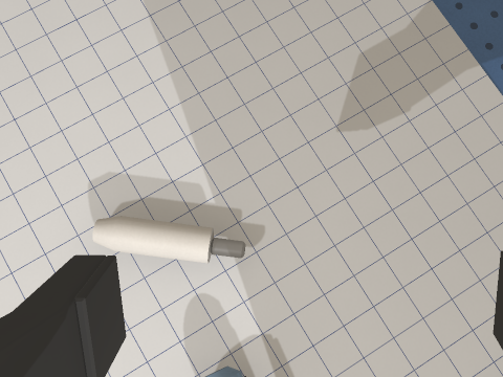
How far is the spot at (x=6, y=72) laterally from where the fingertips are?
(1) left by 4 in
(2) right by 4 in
1
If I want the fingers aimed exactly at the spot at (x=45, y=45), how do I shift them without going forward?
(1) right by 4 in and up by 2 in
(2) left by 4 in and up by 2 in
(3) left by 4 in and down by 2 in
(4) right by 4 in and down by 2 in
2
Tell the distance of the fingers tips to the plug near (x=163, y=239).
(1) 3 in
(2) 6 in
1
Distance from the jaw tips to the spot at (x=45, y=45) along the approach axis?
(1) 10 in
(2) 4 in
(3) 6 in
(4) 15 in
2
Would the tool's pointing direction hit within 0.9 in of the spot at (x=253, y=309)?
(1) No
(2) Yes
1
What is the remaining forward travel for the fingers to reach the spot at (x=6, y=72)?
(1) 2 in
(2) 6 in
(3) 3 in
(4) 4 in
4
